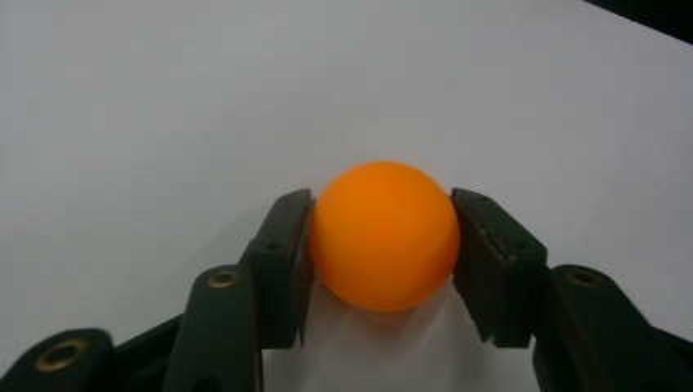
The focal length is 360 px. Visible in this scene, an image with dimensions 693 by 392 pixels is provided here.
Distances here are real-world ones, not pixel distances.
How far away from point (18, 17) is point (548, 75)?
0.253m

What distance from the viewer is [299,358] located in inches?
3.79

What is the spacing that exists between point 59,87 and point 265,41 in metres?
0.087

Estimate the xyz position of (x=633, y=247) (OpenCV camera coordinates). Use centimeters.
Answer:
(10.4, 1.9, 12.7)

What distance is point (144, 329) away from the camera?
0.096 m

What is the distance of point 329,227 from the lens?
7.7 centimetres

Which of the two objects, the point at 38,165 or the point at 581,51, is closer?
the point at 38,165

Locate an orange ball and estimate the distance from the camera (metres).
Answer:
(381,236), 0.070 metres

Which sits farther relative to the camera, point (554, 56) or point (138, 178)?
point (554, 56)

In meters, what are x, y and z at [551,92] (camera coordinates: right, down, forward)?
(0.100, -0.051, 0.173)

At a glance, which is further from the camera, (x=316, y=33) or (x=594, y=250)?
(x=316, y=33)

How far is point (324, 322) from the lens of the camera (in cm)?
10.2

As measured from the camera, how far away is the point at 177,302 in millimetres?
101

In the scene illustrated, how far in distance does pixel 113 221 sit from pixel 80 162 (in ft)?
0.096

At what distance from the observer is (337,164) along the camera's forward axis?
0.135m

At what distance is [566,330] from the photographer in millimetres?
57

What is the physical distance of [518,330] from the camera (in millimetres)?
69
